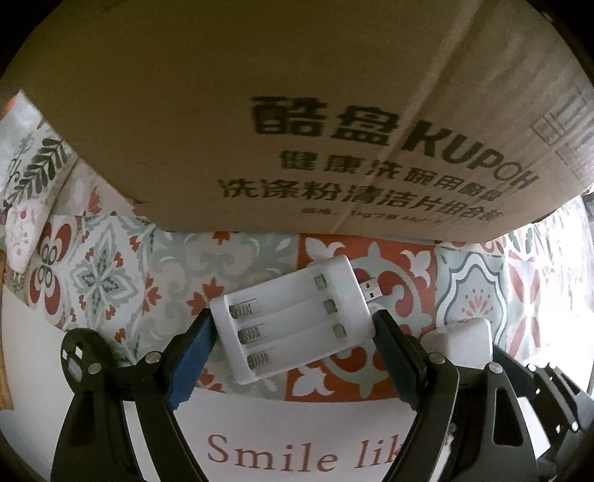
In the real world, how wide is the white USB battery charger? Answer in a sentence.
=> A grasp on the white USB battery charger requires a jaw opening of about 0.046 m.
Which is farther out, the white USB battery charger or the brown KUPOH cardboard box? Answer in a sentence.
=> Of the white USB battery charger and the brown KUPOH cardboard box, the more distant from the viewpoint is the white USB battery charger.
